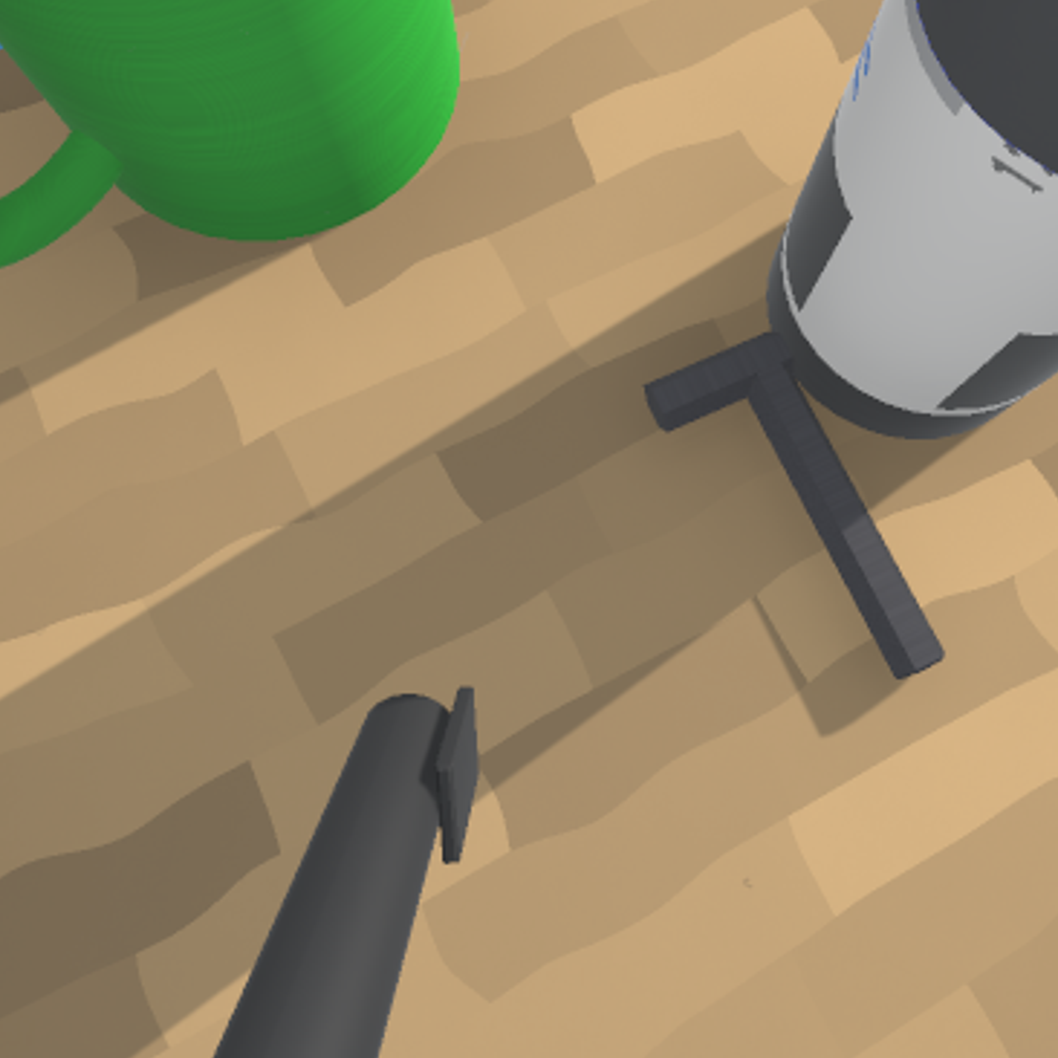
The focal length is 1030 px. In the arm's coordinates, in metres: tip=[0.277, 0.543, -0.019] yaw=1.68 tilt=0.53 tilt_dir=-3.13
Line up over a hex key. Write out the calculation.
Hex key: at (813, 484)
Spot straight below the gripper: (703, 725)
Gap right in the image ≈ 0.020 m
Gap up in the image ≈ 0.039 m
Image right, in the arm's axes = (cos(yaw), sin(yaw)) = (cos(1.68), sin(1.68)) = (-0.109, 0.994)
Image up, in the arm's axes = (-sin(yaw), cos(yaw)) = (-0.994, -0.109)
Move = gap right × image right + gap up × image up = 0.020 × (-0.109, 0.994) + 0.039 × (-0.994, -0.109) = (-0.041, 0.016) m
New position = tip + move = (0.277, 0.543) + (-0.041, 0.016) = (0.236, 0.559) m
Distance to move = √((-0.041)² + 0.016²) = 0.044 m
Lined up before the move (within 0.02 m)? 0.044 ≥ 0.02, so no
